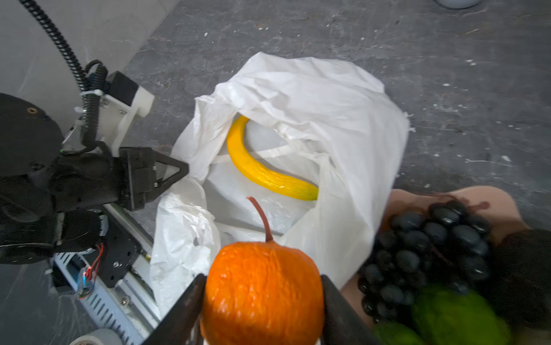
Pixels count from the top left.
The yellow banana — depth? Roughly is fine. Around 28 centimetres
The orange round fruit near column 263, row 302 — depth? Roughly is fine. Around 7 centimetres
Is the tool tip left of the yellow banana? Yes
